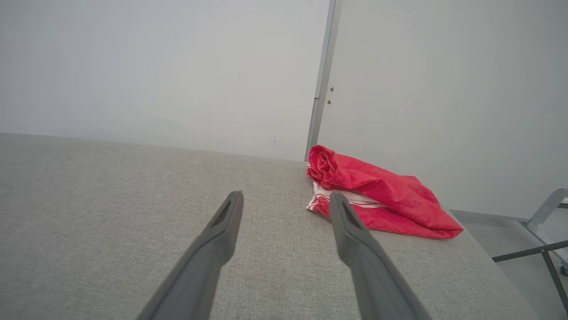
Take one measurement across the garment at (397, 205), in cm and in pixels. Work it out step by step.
Physical span ~ 23.1 cm
Opposite edges: (308, 176), (461, 227)
Apparent span = sqrt((461 - 308)**2 + (227 - 176)**2) = 161 px
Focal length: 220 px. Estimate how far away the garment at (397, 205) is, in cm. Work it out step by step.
Distance from the camera = focal length * physical span / apparent span = 220 * 23.1 / 161 = 31.6 cm
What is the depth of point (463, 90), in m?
0.657
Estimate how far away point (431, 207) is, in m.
0.314
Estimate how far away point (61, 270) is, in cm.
19.4
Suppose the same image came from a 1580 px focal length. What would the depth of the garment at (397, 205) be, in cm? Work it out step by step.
Distance from the camera = focal length * physical span / apparent span = 1580 * 23.1 / 161 = 226.7 cm
